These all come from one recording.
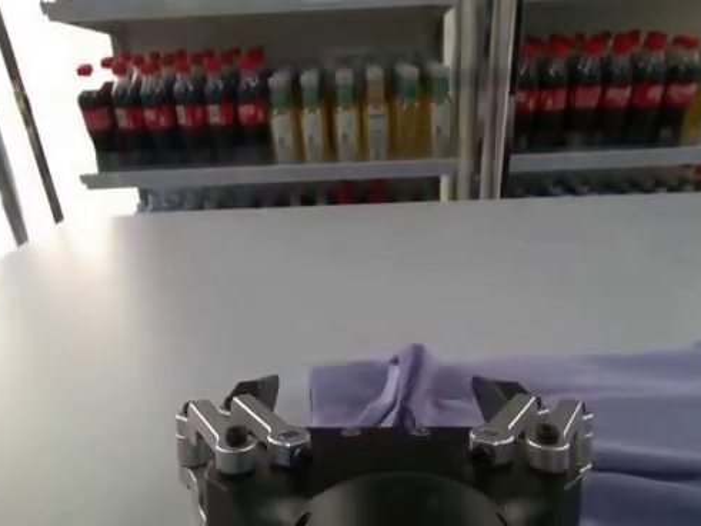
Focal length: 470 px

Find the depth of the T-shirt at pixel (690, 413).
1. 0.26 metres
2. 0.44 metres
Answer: 1
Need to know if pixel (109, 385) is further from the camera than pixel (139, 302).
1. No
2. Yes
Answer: 1
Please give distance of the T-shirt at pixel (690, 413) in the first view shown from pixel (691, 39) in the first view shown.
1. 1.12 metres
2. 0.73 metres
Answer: 1
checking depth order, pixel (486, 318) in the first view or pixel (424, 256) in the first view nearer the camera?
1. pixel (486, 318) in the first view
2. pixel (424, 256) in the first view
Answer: 1
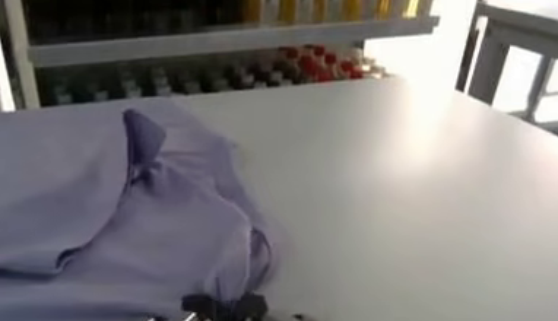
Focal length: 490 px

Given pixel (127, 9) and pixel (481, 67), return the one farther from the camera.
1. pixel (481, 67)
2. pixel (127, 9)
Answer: 1
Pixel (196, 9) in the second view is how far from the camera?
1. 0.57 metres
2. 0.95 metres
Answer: 2
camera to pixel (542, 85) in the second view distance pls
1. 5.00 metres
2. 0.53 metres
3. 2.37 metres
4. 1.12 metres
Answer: 3
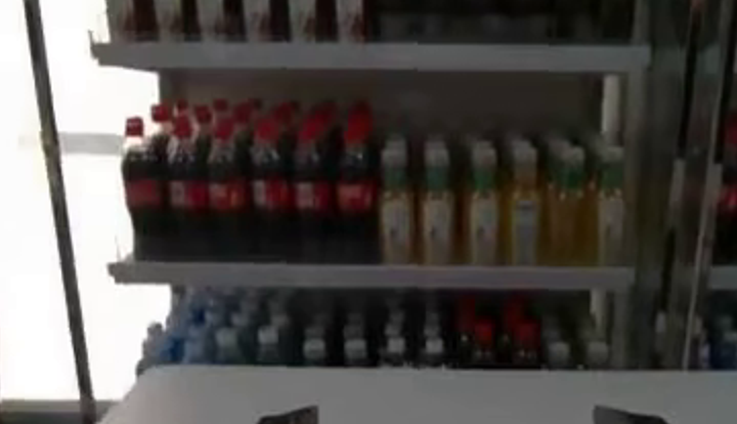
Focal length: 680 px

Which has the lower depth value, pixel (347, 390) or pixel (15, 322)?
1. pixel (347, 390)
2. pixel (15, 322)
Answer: 1
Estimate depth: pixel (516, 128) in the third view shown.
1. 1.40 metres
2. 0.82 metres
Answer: 1
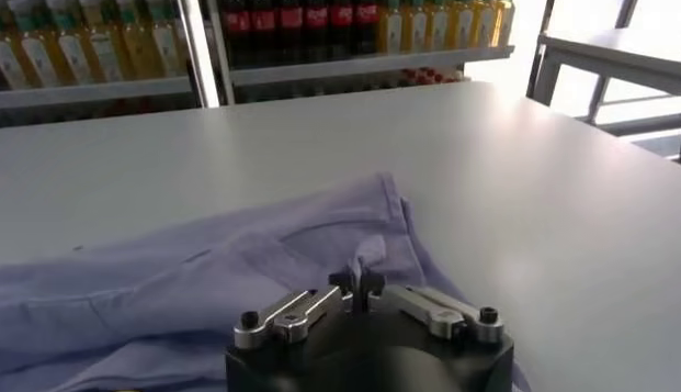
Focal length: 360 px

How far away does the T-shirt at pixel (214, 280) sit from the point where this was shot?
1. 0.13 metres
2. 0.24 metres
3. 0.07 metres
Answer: 2
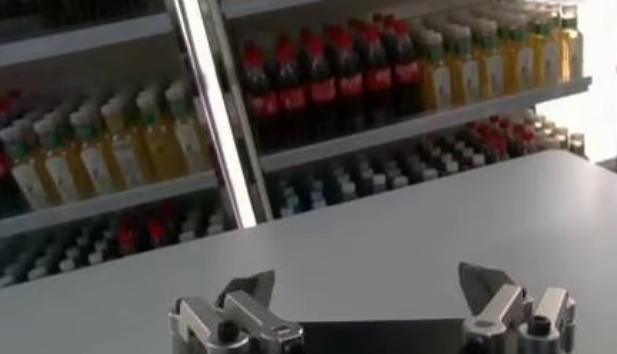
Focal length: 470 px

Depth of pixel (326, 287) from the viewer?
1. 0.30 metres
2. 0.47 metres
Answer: 2
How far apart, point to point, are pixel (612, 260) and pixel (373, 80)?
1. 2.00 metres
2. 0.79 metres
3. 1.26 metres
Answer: 2
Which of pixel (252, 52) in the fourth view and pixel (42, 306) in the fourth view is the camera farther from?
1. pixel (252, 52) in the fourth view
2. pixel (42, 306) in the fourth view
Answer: 1
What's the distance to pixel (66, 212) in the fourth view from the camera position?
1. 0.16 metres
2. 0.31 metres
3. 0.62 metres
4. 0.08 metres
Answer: 2
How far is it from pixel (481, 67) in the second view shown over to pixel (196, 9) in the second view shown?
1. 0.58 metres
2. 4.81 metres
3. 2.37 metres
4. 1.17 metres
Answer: 1
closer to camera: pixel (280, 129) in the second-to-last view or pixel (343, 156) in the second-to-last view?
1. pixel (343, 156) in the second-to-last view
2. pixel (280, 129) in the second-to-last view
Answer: 1
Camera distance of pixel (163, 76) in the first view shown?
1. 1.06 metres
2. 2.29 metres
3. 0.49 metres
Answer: 1
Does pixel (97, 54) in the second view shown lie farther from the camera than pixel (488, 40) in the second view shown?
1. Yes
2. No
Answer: 2
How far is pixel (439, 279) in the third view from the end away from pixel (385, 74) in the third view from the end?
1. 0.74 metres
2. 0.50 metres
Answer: 2
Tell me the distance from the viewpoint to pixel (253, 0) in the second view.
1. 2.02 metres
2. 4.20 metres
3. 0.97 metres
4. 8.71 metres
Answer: 3
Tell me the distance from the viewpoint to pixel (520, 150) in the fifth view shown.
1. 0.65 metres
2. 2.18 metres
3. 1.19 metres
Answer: 3
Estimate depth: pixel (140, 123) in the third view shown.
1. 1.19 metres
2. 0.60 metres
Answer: 1
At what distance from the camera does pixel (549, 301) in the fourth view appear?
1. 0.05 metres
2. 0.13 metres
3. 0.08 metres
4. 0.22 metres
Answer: 4
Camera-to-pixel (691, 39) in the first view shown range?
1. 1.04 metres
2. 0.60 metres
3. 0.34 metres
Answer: 1
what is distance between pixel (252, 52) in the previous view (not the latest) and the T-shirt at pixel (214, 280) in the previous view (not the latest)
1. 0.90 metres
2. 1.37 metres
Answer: 1
